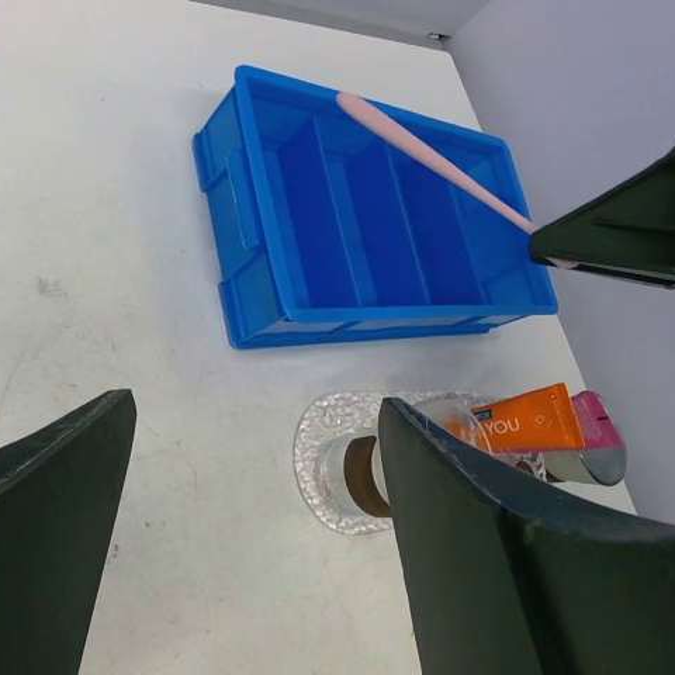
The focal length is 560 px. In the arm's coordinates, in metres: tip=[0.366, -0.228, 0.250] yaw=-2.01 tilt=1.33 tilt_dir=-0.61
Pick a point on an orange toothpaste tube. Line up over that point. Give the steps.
Orange toothpaste tube: at (536, 421)
Where the gripper would land: (50, 495)
Offset right in the image ≈ 0.295 m
Offset up in the image ≈ 0.061 m
Image right, in the arm's axes = (cos(yaw), sin(yaw)) = (cos(-2.01), sin(-2.01)) = (-0.425, -0.905)
Image up, in the arm's axes = (-sin(yaw), cos(yaw)) = (0.905, -0.425)
Move = offset right × image right + offset up × image up = 0.295 × (-0.425, -0.905) + 0.061 × (0.905, -0.425) = (-0.070, -0.293) m
Target = tip + move = (0.366, -0.228) + (-0.070, -0.293) = (0.296, -0.521) m
Distance to move = √((-0.070)² + (-0.293)²) = 0.301 m
Lined up before moving (within 0.02 m)? 0.301 ≥ 0.02, so no
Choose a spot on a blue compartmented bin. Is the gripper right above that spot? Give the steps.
Blue compartmented bin: at (383, 252)
Where the gripper would land: (50, 495)
Offset right in the image ≈ 0.254 m
Offset up in the image ≈ 0.238 m
Image right, in the arm's axes = (cos(yaw), sin(yaw)) = (cos(-2.01), sin(-2.01)) = (-0.425, -0.905)
Image up, in the arm's axes = (-sin(yaw), cos(yaw)) = (0.905, -0.425)
Move = offset right × image right + offset up × image up = 0.254 × (-0.425, -0.905) + 0.238 × (0.905, -0.425) = (0.107, -0.331) m
Target = tip + move = (0.366, -0.228) + (0.107, -0.331) = (0.473, -0.559) m
Distance to move = √(0.107² + (-0.331)²) = 0.348 m
Lined up (within 0.02 m)? 0.348 ≥ 0.02, so no
